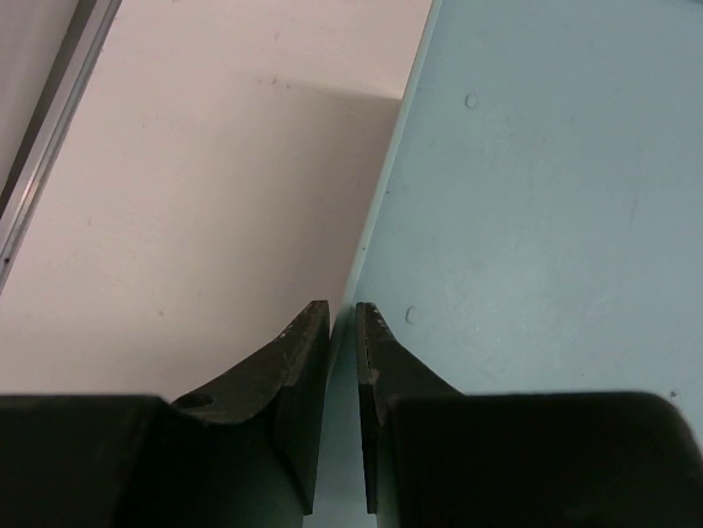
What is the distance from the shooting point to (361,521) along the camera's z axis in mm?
146

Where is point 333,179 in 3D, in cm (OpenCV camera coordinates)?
(-1.3, -5.9, 33.5)

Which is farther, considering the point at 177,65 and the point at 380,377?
the point at 177,65

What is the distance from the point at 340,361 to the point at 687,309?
129 millimetres

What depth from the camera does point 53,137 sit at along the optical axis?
35.1 cm

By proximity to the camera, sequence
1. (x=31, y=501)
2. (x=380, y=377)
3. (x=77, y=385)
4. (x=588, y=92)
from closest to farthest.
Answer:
(x=31, y=501), (x=380, y=377), (x=588, y=92), (x=77, y=385)

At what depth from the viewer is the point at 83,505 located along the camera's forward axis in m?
0.030

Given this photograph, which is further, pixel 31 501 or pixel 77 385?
pixel 77 385

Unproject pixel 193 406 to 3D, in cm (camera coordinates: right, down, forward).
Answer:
(-2.4, 2.1, 7.3)

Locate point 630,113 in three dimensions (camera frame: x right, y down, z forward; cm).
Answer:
(10.8, -5.8, 17.9)

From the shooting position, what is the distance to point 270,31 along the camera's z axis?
13.84 inches

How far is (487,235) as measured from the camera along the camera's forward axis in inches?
6.64

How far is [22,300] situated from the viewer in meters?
0.313

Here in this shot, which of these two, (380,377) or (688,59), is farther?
(688,59)

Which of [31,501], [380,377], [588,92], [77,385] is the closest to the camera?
[31,501]

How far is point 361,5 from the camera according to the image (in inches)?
14.11

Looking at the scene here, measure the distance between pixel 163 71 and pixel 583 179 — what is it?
0.297 meters

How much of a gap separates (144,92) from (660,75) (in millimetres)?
314

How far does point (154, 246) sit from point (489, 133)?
0.237 m

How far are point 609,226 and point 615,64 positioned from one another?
0.066 meters

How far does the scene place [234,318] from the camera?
12.44 inches

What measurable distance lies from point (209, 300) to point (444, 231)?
0.199 meters

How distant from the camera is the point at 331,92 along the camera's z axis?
34.6 cm
